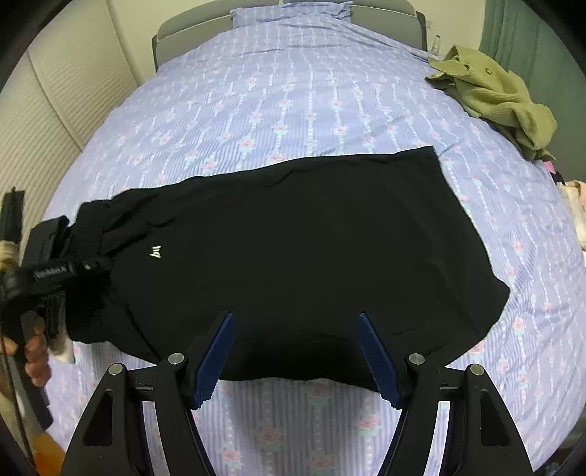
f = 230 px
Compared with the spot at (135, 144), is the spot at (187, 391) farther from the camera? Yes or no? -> No.
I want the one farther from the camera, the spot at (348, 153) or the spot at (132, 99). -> spot at (132, 99)
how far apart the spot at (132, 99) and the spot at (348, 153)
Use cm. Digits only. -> 107.6
